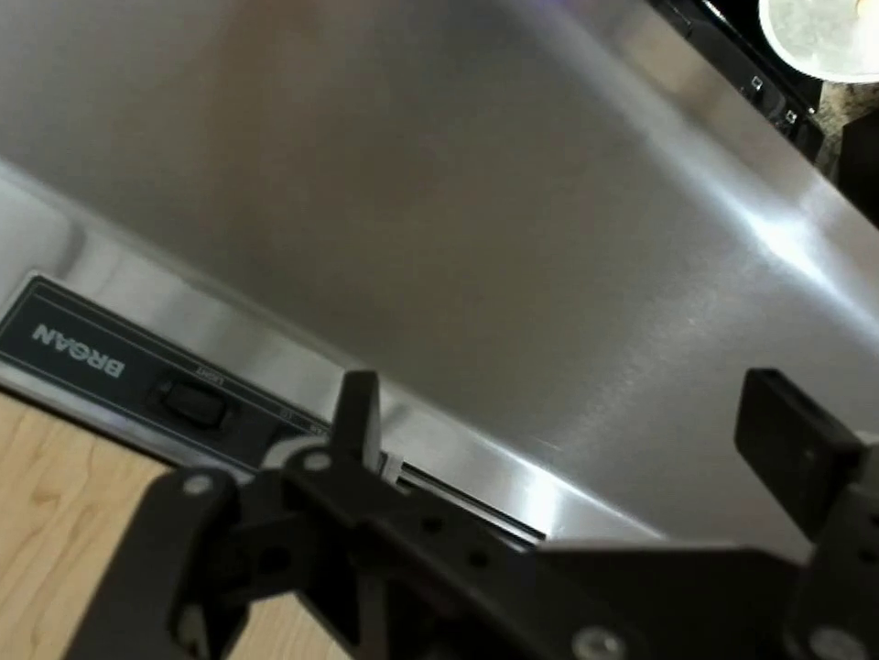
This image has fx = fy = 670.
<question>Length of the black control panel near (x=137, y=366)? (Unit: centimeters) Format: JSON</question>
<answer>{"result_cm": 10}</answer>
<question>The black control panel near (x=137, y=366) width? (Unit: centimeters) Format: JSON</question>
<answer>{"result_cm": 3}</answer>
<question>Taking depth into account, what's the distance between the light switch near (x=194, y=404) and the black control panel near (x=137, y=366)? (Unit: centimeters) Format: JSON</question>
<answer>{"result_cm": 2}</answer>
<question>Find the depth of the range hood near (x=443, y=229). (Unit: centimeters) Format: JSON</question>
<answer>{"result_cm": 22}</answer>
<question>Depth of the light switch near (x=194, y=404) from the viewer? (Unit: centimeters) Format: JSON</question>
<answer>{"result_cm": 24}</answer>
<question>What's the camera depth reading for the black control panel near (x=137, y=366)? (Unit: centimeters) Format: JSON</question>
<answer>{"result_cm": 24}</answer>
